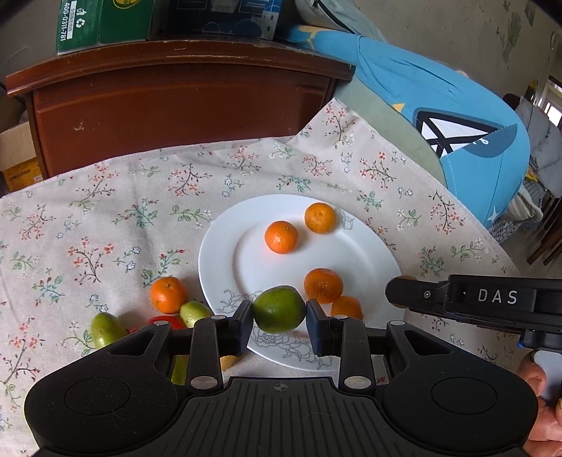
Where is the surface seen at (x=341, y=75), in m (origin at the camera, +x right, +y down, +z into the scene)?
(0.096, -0.268, 0.350)

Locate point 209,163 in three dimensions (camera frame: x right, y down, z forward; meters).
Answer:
(-0.098, -0.108, 0.337)

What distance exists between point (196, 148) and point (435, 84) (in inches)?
13.37

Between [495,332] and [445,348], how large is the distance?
296mm

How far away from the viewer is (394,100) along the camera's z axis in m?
0.30

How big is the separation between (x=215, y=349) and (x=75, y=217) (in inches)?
10.45

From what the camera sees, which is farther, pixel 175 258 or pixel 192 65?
pixel 192 65

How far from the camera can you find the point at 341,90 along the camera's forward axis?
0.39m

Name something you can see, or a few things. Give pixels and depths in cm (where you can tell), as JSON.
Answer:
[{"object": "white plate", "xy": [217, 253], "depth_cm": 23.3}, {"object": "blue cushion", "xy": [439, 105], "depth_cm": 25.3}, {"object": "small green fruit", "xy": [194, 313]}, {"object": "floral tablecloth", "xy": [105, 229], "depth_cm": 22.9}, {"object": "reddish wooden cabinet", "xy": [175, 105], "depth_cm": 28.7}]

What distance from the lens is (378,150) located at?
0.34 m

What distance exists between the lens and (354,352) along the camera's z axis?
0.07 meters

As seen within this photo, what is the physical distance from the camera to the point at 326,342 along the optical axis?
10.0cm

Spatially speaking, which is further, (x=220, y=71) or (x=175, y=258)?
(x=220, y=71)

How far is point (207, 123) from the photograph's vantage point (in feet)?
1.09

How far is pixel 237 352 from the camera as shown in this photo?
10.3cm

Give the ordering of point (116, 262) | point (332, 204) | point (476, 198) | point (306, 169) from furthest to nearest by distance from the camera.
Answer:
point (306, 169) → point (332, 204) → point (476, 198) → point (116, 262)

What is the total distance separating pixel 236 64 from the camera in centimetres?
27.8

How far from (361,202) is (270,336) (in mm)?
246
